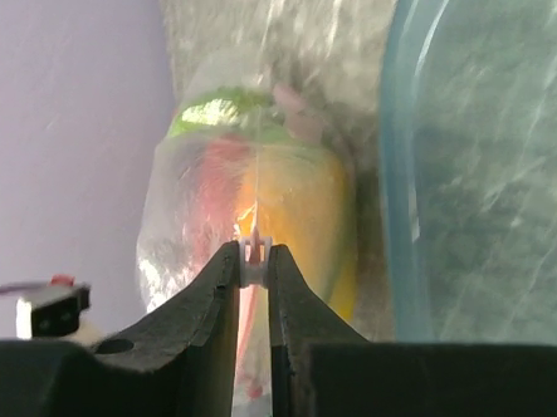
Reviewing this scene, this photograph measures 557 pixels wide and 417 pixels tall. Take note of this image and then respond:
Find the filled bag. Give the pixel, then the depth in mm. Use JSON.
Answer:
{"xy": [239, 177], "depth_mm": 291}

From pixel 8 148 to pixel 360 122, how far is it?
21.88 inches

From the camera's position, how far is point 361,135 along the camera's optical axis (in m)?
0.318

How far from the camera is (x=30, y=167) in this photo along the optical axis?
689 millimetres

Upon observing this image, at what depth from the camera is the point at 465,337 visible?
27.6 centimetres

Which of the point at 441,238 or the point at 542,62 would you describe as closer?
the point at 542,62

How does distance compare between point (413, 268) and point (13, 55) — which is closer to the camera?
point (413, 268)

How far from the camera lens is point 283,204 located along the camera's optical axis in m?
0.266

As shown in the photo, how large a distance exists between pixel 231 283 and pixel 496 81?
0.535 ft

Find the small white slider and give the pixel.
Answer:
(253,253)

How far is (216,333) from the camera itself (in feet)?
0.300

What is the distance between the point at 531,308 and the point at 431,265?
0.065 m

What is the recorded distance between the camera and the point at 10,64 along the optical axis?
0.650m

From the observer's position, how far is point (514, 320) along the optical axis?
0.240 m

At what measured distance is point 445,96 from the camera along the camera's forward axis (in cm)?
24.4

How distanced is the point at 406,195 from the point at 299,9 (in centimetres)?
15.8

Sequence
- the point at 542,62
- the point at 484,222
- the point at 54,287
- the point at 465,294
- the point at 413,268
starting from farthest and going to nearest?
1. the point at 54,287
2. the point at 413,268
3. the point at 465,294
4. the point at 484,222
5. the point at 542,62

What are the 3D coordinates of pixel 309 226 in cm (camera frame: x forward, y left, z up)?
(27.2, -1.7, -1.0)

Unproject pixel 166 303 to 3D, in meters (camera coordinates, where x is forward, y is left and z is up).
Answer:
(0.097, 0.022, -0.019)
